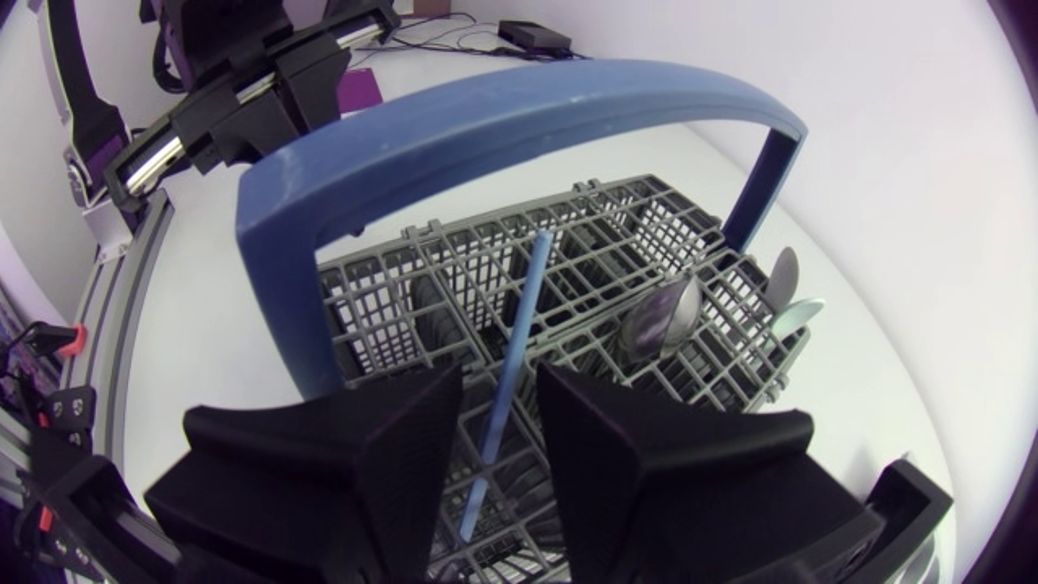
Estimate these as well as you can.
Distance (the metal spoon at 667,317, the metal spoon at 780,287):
10cm
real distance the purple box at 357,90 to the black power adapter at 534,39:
50cm
